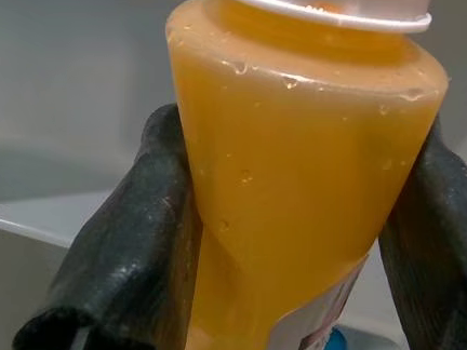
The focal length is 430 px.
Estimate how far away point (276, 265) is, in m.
0.076
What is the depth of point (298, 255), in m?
0.075
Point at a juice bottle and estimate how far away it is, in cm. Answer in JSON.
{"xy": [309, 98], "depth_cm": 5.8}
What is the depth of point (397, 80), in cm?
6.2
